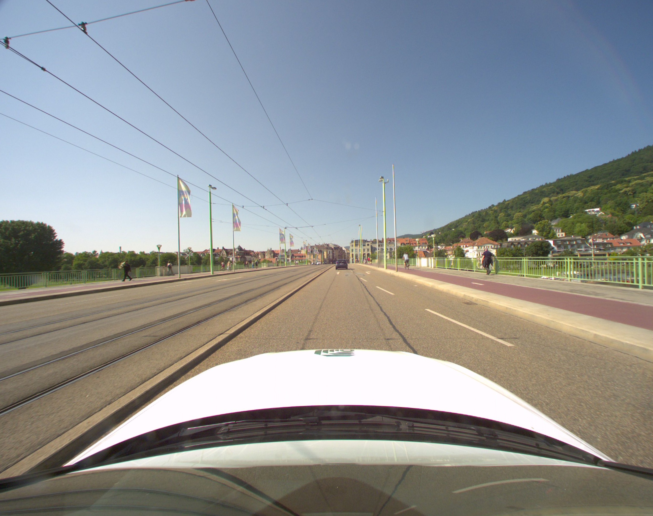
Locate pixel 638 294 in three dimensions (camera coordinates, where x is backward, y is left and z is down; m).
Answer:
(-6.99, -8.80, 1.09)

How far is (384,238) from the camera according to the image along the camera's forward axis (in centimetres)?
2864

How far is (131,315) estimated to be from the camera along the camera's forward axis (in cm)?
685

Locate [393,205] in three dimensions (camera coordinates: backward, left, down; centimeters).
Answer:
(-2266, -582, -471)

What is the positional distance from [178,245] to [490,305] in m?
25.5

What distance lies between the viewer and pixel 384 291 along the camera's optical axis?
36.8 ft

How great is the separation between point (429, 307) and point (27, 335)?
9.74 metres

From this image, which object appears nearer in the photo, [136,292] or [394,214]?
[136,292]

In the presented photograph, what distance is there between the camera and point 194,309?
297 inches

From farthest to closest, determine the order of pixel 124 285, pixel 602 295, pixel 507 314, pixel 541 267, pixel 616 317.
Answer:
pixel 124 285
pixel 541 267
pixel 602 295
pixel 507 314
pixel 616 317

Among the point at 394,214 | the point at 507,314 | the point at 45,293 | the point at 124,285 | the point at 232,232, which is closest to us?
the point at 507,314

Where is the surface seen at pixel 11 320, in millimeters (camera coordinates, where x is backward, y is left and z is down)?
(-7388, 9666, 1906)

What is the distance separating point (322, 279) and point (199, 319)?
12.8 metres

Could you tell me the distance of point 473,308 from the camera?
7.17m

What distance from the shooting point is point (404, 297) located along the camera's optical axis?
9226 millimetres

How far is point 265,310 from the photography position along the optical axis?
6.96m

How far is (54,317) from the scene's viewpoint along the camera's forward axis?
6990 millimetres

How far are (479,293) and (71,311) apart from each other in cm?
1375

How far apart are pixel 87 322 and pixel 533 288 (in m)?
14.0

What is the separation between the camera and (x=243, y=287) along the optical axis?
13109 millimetres

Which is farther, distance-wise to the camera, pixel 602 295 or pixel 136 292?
pixel 136 292

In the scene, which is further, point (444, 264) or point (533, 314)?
point (444, 264)

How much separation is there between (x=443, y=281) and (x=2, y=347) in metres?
14.5
